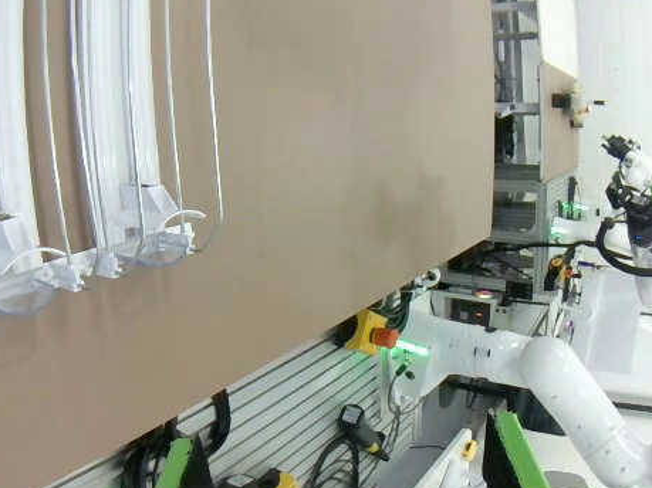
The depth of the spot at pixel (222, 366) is 0.507 m.
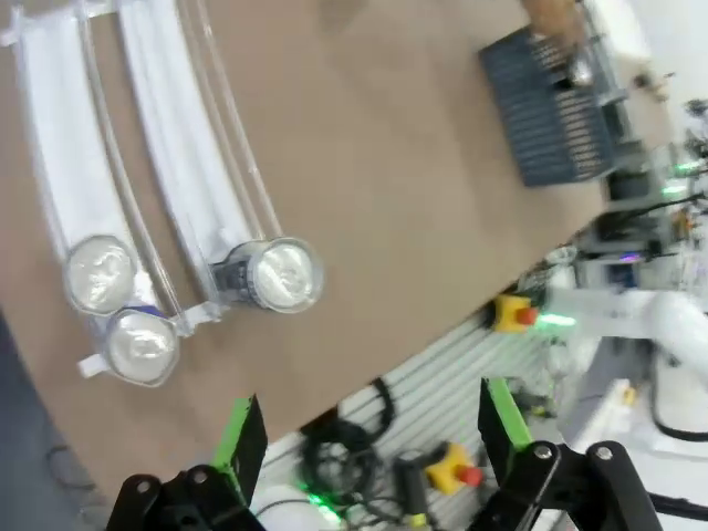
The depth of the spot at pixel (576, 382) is 1.075 m.
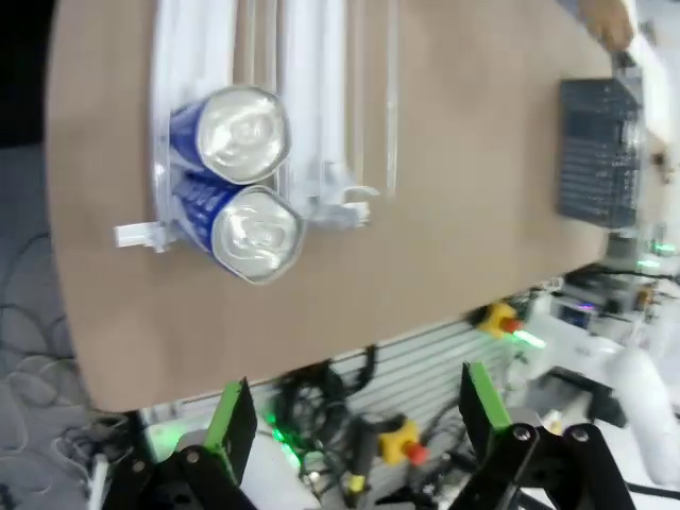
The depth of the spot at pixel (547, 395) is 3.467 m.
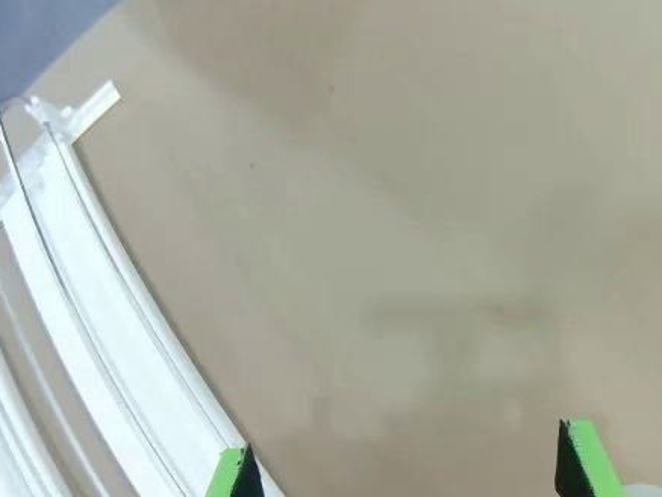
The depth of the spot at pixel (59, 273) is 0.293 m.
